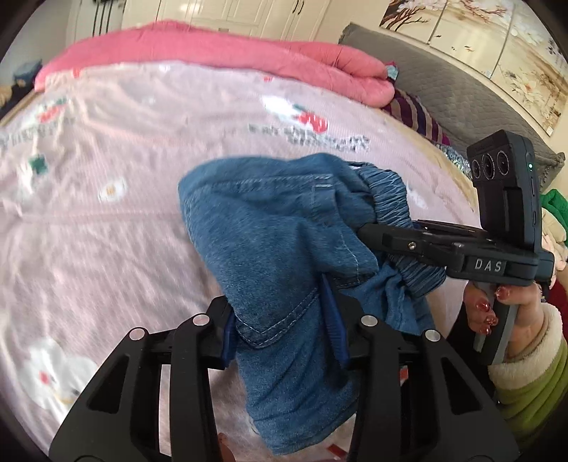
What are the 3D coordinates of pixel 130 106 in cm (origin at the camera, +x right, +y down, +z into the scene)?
(-26.3, -20.6, 26.4)

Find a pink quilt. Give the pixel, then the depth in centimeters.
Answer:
(213, 50), 46.6 centimeters

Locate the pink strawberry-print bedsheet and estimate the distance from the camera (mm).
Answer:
[107, 220], 146 mm

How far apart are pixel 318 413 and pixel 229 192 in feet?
0.42

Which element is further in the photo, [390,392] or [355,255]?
[355,255]

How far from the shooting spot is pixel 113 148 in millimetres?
197

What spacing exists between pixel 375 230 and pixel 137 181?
0.22 metres

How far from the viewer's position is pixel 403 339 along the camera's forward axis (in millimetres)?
67

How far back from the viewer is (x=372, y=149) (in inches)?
16.02

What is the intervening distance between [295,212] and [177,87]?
0.42 metres

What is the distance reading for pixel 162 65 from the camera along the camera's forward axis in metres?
0.40

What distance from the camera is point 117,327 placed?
0.326 feet

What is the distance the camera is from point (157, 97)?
0.31m

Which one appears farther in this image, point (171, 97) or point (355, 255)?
point (171, 97)

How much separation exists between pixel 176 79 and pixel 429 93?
61.10 inches

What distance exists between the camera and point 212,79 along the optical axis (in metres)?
0.41

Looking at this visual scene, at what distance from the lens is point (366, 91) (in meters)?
0.85

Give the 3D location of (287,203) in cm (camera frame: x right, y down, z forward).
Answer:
(0.2, -1.3, 12.8)

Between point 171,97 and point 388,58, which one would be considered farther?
point 388,58
